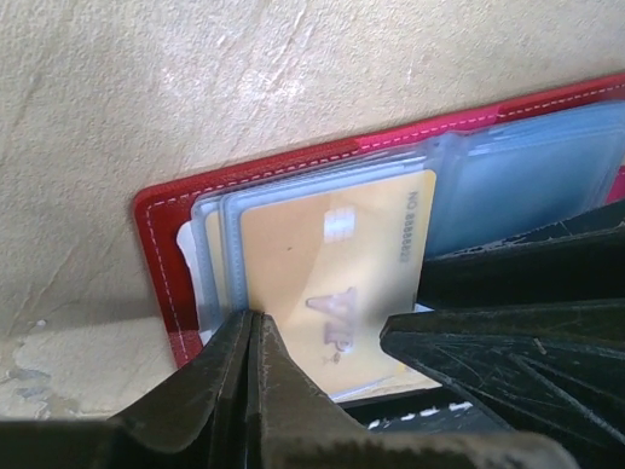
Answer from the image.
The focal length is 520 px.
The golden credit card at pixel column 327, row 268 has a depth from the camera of 0.148 m.
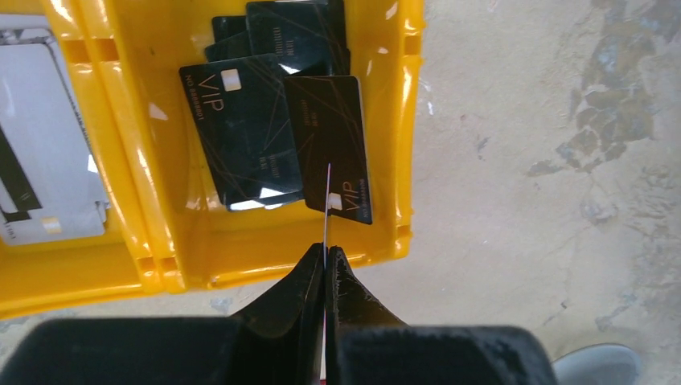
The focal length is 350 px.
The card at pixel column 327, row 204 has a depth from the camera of 0.219 m.
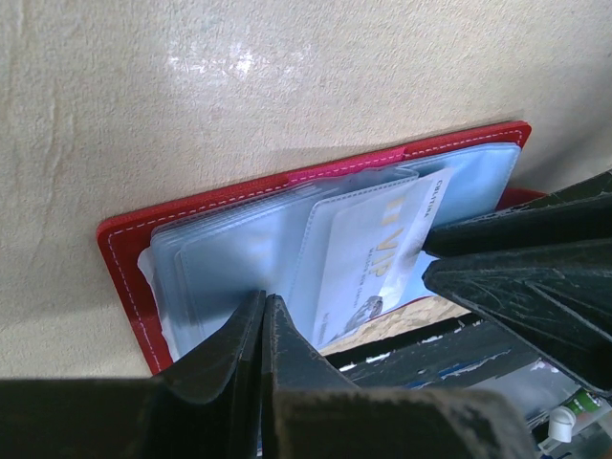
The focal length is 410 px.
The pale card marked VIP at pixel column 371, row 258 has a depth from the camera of 0.162 m.
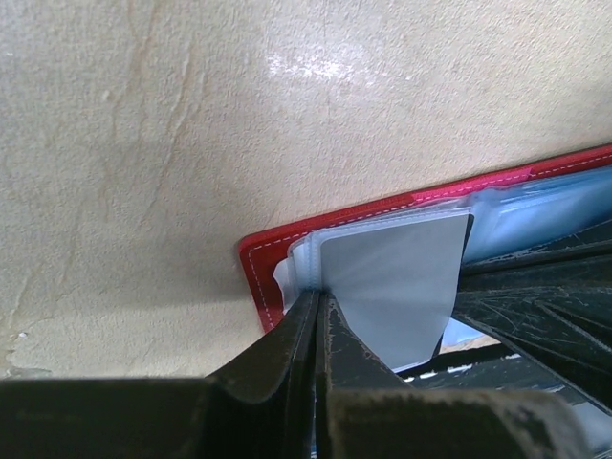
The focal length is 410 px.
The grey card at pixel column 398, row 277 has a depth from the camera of 0.149 m.
